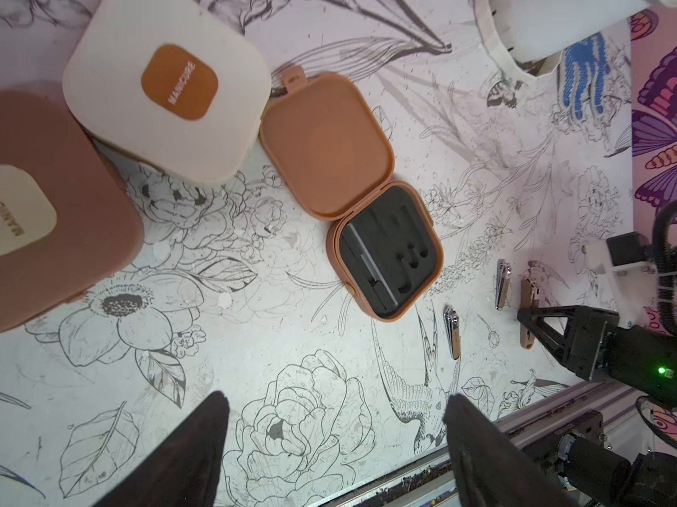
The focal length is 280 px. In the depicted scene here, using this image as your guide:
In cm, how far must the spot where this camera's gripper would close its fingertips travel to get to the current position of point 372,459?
24.0

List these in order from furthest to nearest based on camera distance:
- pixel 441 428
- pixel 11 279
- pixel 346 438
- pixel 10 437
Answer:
1. pixel 441 428
2. pixel 346 438
3. pixel 10 437
4. pixel 11 279

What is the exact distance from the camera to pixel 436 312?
0.320 meters

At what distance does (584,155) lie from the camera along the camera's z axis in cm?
44.6

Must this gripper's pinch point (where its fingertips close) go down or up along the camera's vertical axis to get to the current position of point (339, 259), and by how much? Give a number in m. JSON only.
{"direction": "up", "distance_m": 0.045}

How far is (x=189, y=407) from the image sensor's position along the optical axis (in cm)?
21.8

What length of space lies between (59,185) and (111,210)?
0.027 m

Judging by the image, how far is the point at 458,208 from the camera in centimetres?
33.3

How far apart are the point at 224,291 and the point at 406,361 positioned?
19.6cm

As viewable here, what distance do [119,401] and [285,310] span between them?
0.417 ft

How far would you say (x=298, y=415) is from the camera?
9.97 inches

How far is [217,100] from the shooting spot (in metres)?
0.202

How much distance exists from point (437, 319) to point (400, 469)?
151 millimetres

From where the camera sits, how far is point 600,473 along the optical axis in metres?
0.366

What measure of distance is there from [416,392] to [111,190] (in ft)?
1.034

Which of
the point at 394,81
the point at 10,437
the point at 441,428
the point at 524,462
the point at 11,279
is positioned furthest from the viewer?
the point at 441,428

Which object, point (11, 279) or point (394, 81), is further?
point (394, 81)

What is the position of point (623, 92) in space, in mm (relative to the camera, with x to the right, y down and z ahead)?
(503, -267, 497)

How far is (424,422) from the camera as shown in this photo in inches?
12.32

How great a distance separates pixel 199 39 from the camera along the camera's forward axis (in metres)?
0.197

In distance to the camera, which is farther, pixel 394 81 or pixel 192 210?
pixel 394 81

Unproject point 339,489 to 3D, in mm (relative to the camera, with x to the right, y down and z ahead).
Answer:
(1, 208, 270)

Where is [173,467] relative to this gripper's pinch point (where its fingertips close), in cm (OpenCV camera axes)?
(-3.8, -0.3, -3.0)

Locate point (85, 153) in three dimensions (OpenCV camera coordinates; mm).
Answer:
(-150, -56, 169)

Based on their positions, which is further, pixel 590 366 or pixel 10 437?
pixel 590 366

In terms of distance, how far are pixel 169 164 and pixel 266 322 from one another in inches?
5.20

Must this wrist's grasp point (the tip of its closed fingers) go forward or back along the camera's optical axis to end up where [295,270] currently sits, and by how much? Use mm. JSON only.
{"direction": "forward", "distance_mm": 156}
